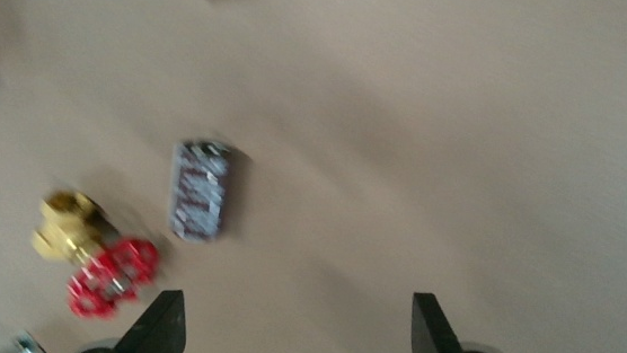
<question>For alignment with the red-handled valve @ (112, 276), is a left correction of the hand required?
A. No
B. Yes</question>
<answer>B.</answer>
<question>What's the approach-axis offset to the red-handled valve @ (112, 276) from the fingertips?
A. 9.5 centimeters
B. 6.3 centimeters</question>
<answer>B.</answer>
